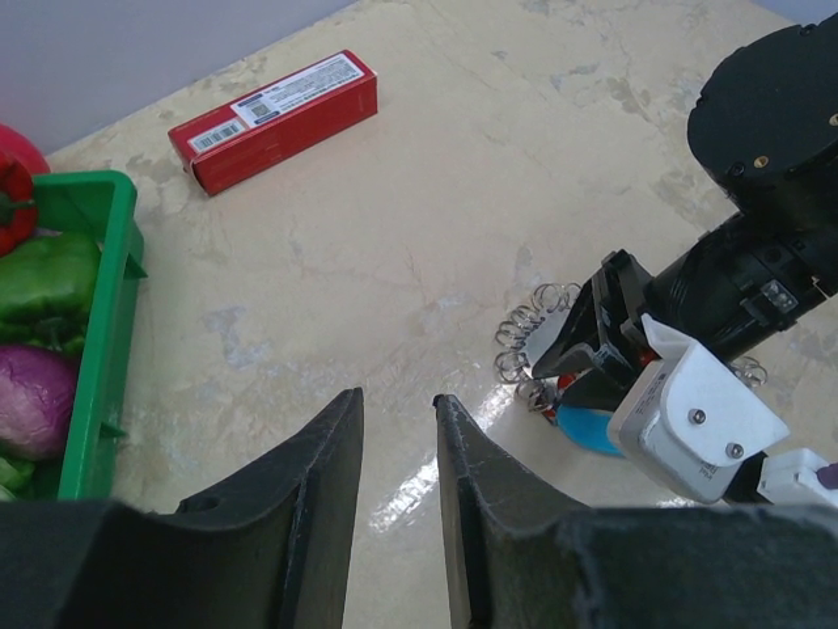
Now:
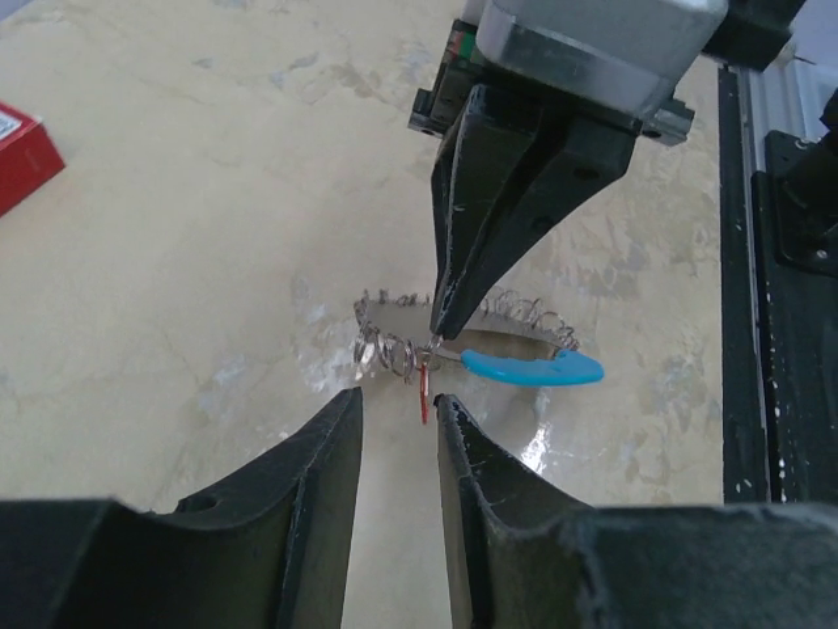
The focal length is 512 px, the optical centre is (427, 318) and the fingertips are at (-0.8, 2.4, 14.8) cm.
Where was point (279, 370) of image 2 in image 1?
[488, 314]
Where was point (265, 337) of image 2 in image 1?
[485, 285]
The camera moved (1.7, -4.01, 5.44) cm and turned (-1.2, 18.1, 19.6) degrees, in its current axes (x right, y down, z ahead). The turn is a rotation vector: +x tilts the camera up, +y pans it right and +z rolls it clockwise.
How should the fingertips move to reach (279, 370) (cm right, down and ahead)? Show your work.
Same point in image 1: (488, 314)
Lens distortion: small
With the camera's turn undone = (488, 314) rotated by (1.2, -18.1, -19.6) degrees = (321, 311)
Disparity in y = 311 - 370 = -59 px
Pixels from centre = 311 - 318 = -7 px
Depth = (focal length · move down - pixels from centre · move ahead) / disparity = (512 · (-4.01) - (-7) · 5.44) / (-59) = (-2053.12 - (-38.08)) / (-59) = -2015.04 / (-59) = 34.2 cm
Right of the camera = (x - centre x) · depth / focal length = (279 - 427) · 34.2 / 512 = -9.9 cm
Down from the camera = (y - centre y) · depth / focal length = (370 - 318) · 34.2 / 512 = 3.5 cm
From the fingertips = (right, down, depth) - fingertips = (-9.9, 3.5, 34.2) - (-0.8, 2.4, 14.8) = (-9.1, 1.1, 19.4) cm
If I closed now, would that point be between the fingertips? no
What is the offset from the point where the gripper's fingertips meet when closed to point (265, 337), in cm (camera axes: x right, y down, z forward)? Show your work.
Same point in image 1: (485, 285)
Lens distortion: small
With the camera's turn undone = (485, 285) rotated by (1.2, -18.1, -19.6) degrees = (308, 284)
Disparity in y = 284 - 337 = -53 px
Pixels from centre = 284 - 318 = -34 px
Depth = (focal length · move down - pixels from centre · move ahead) / disparity = (512 · (-4.01) - (-34) · 5.44) / (-53) = (-2053.12 - (-184.96)) / (-53) = -1868.16 / (-53) = 35.2 cm
Right of the camera = (x - centre x) · depth / focal length = (265 - 427) · 35.2 / 512 = -11.1 cm
Down from the camera = (y - centre y) · depth / focal length = (337 - 318) · 35.2 / 512 = 1.3 cm
From the fingertips = (right, down, depth) - fingertips = (-11.1, 1.3, 35.2) - (-0.8, 2.4, 14.8) = (-10.3, -1.1, 20.4) cm
If I closed now, would that point be between the fingertips? no
